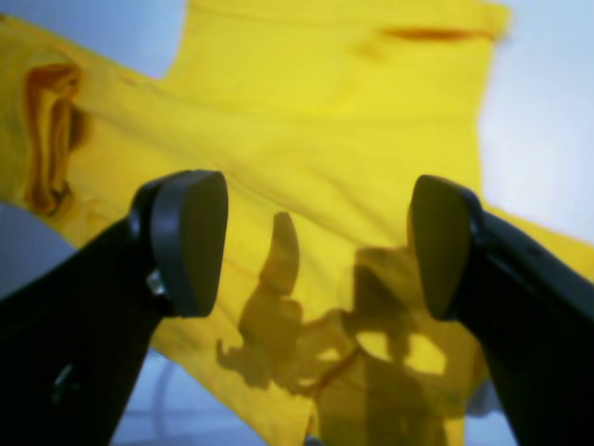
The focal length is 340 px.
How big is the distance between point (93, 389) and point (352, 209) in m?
0.138

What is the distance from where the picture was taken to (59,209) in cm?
28.7

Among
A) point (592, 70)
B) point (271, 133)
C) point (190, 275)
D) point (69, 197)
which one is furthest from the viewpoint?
point (69, 197)

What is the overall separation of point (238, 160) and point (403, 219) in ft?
0.337

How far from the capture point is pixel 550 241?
0.481ft

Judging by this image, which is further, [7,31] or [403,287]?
[7,31]

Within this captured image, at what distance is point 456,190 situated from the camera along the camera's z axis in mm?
77

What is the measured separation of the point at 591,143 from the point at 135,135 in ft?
0.867

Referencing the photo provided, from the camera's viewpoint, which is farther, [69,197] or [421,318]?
[69,197]

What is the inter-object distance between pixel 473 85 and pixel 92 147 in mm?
259

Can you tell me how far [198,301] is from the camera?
83mm

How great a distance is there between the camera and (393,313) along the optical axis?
16.9cm

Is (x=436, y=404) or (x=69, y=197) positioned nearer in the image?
(x=436, y=404)

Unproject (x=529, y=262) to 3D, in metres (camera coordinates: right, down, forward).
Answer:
(0.044, 0.008, 0.062)

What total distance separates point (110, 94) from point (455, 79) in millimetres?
229

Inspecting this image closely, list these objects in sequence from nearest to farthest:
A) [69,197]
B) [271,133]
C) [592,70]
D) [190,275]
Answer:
[190,275] < [592,70] < [271,133] < [69,197]

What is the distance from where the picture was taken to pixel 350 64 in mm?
188

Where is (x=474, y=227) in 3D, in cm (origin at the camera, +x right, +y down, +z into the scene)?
(3.8, 0.1, 7.0)

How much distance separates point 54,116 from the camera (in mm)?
260

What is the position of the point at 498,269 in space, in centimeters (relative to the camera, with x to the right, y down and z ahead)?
(4.0, 0.9, 6.5)

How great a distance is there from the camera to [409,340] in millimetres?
165

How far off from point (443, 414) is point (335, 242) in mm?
101

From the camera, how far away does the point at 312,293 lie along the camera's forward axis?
18.9cm
